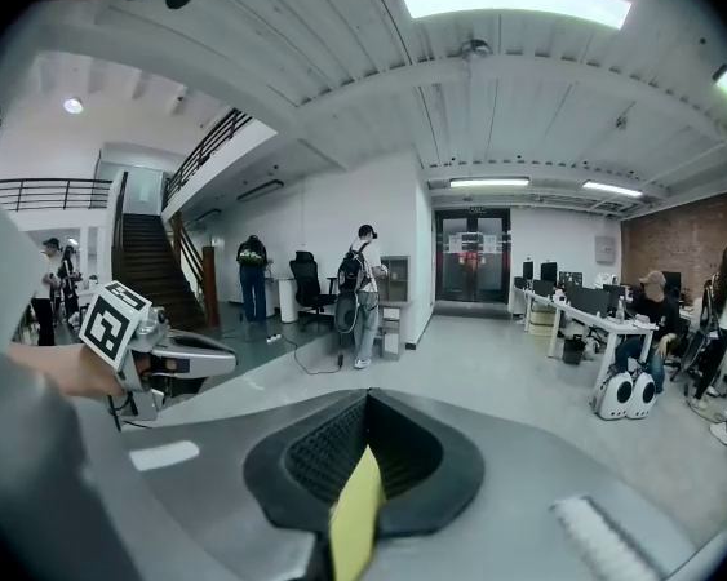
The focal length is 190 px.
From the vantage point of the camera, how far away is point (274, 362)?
1.699 m

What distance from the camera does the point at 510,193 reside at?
120.28 inches

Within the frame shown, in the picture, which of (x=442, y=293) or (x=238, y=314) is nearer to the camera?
(x=238, y=314)

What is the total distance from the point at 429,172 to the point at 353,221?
1498 millimetres

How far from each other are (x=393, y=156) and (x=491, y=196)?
2472mm

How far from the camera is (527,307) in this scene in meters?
2.853

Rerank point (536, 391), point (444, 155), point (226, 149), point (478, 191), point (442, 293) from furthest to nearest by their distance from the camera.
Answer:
point (442, 293) > point (478, 191) > point (444, 155) > point (226, 149) > point (536, 391)

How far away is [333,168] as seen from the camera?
272.9 centimetres

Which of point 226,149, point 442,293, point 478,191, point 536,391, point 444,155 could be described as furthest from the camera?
point 442,293

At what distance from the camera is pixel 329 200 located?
9.222 feet

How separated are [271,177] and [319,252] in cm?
158.5

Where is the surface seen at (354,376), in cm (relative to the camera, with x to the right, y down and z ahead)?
(-9.9, 90.1, 194.3)

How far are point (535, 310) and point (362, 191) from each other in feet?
11.207

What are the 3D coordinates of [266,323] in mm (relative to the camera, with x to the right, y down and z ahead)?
(-1500, 504, 2837)

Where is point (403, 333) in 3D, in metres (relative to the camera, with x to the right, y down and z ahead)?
(0.506, 0.549, 2.403)

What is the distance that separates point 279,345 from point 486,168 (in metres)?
3.751

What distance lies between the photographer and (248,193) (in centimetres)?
273.3

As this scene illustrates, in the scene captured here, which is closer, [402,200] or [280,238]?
[402,200]

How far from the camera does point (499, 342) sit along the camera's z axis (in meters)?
2.537

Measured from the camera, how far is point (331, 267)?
2.913m

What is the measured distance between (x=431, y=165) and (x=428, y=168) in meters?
0.074

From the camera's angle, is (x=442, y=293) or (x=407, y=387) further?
(x=442, y=293)

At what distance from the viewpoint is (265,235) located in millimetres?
3471
